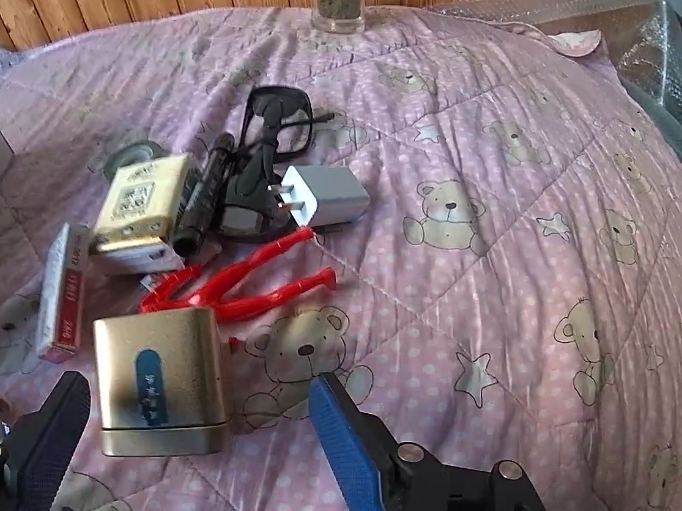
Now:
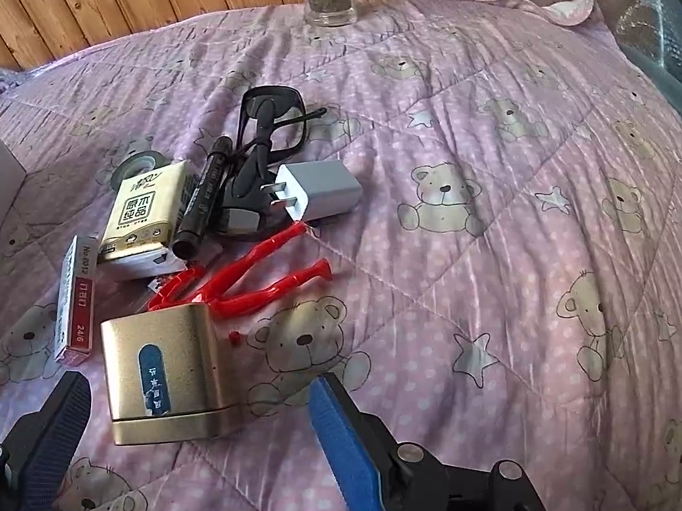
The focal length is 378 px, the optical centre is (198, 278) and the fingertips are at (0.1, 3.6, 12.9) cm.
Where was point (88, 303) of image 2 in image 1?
[77, 297]
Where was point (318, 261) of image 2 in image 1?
[323, 270]
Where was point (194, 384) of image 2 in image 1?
[194, 395]
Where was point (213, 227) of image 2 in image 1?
[215, 225]
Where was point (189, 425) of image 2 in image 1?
[187, 439]
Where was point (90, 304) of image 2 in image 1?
[79, 299]
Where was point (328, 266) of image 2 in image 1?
[333, 274]
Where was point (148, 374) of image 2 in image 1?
[145, 381]
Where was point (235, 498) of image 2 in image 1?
out of view
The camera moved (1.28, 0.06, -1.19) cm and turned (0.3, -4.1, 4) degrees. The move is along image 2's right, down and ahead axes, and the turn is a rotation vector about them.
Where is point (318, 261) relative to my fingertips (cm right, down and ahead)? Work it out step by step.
Match in image 1: (323, 270)
Lens distortion: small
Corrected for the turn = (323, 270) rotated by (-0.3, 4.1, -4) degrees = (353, 262)
Parallax in x = 353 - 318 = 35 px
Pixels from centre = 353 - 198 = 155 px
Depth = (focal length × move right - pixels from centre × move ahead) / parallax = (378 × 1.28 - 155 × (-1.19)) / 35 = (483.84 - (-184.45)) / 35 = 668.29 / 35 = 19.1 cm
Right of the camera ≈ 6.3 cm
Down from the camera ≈ -0.8 cm
Offset = (right, down, depth) - fingertips = (6.3, -0.8, 19.1) - (0.1, 3.6, 12.9) = (6.2, -4.4, 6.2) cm
Is that point where the fingertips would close? no
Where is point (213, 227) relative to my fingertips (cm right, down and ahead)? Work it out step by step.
Match in image 1: (215, 225)
Lens distortion: small
Corrected for the turn = (215, 225) rotated by (-0.3, 4.1, -4) degrees = (238, 225)
Parallax in x = 238 - 213 = 25 px
Pixels from centre = 238 - 198 = 40 px
Depth = (focal length × move right - pixels from centre × move ahead) / parallax = (378 × 1.28 - 40 × (-1.19)) / 25 = (483.84 - (-47.6)) / 25 = 531.44 / 25 = 21.3 cm
Right of the camera = (x - centre x) × depth / focal length = (213 - 198) × 21.3 / 378 = 0.8 cm
Down from the camera = (y - centre y) × depth / focal length = (227 - 278) × 21.3 / 378 = -2.9 cm
Offset = (right, down, depth) - fingertips = (0.8, -2.9, 21.3) - (0.1, 3.6, 12.9) = (0.7, -6.5, 8.4) cm
Is that point where the fingertips would close? no
